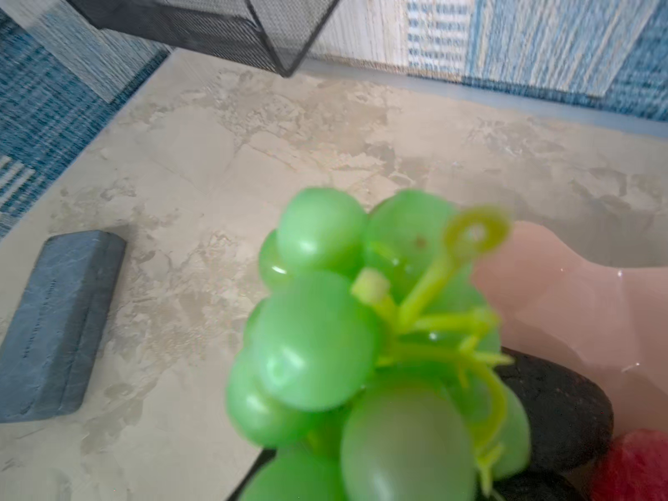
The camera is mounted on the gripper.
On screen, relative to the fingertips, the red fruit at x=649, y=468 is lower.
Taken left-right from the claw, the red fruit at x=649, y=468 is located 12.0cm to the right.
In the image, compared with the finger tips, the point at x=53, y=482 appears lower.
